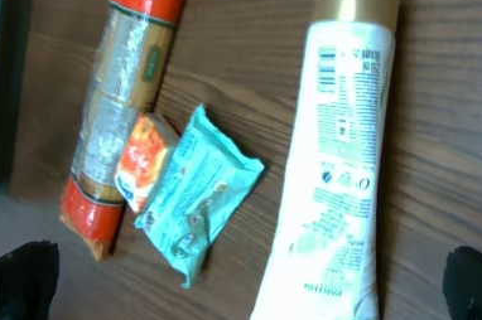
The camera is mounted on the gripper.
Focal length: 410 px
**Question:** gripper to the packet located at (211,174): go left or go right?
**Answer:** Left.

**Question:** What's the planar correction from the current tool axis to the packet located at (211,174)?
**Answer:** Shift 31 mm left and 94 mm down.

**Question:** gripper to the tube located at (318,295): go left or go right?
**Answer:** Right.

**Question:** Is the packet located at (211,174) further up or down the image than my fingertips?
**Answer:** The packet located at (211,174) is further up in the image.

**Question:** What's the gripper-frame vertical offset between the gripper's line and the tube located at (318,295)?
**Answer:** 116 mm down relative to the gripper axis.

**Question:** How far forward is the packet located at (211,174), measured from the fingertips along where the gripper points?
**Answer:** 186 mm.

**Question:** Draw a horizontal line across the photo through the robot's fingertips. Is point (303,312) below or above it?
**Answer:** Point (303,312) appears below the robot's fingertips in the photo.

